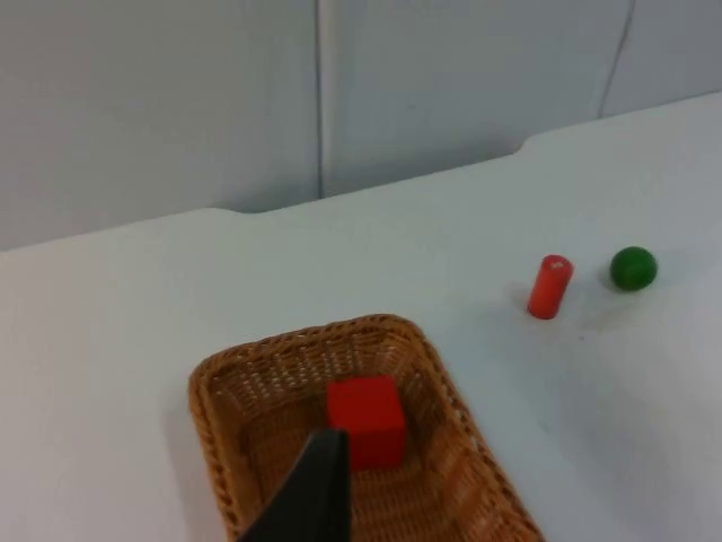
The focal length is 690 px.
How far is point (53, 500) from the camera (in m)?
0.508
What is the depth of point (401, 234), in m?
0.747
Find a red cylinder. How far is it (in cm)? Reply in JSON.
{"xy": [549, 287], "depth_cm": 63.6}
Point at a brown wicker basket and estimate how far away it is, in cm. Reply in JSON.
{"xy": [305, 339], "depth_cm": 54.4}
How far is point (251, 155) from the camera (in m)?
0.741
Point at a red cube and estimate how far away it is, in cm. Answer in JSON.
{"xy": [367, 420], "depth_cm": 48.9}
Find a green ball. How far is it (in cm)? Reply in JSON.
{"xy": [633, 268], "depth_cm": 67.5}
